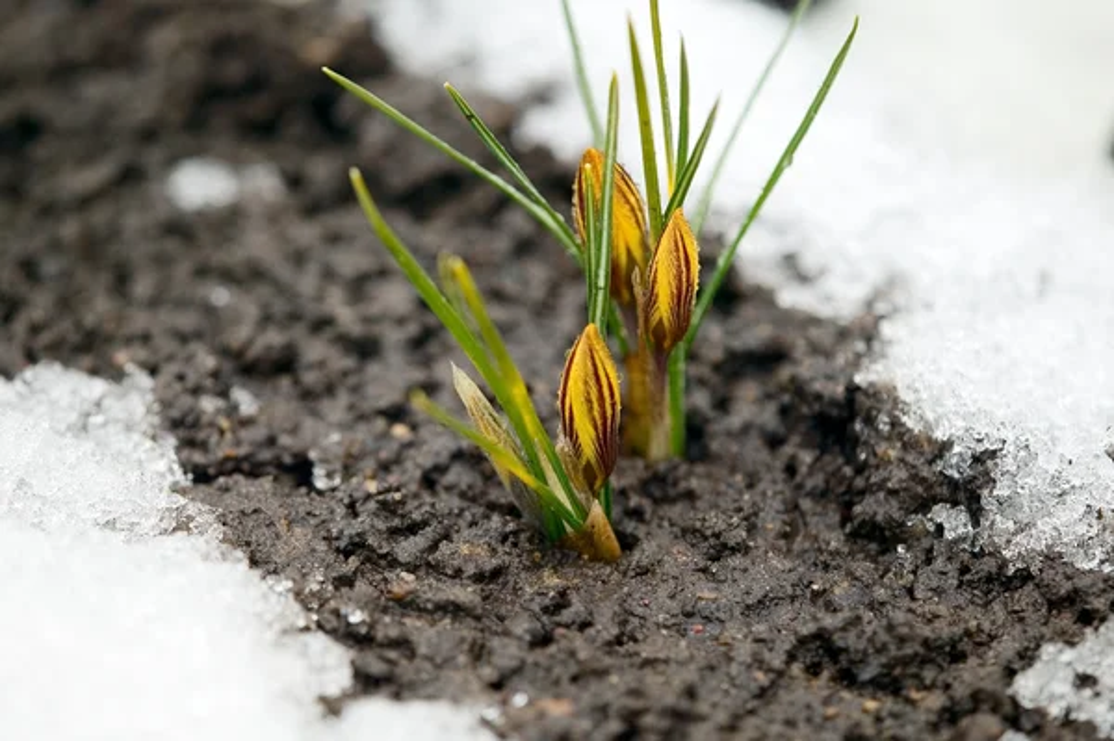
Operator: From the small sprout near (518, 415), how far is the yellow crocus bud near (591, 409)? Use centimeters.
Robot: 1.4 cm
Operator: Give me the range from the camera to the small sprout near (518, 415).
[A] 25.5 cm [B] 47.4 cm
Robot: A
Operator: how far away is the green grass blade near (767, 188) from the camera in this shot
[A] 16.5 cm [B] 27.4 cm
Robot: B
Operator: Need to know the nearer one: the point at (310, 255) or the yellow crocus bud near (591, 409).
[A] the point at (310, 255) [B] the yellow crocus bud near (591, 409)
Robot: B
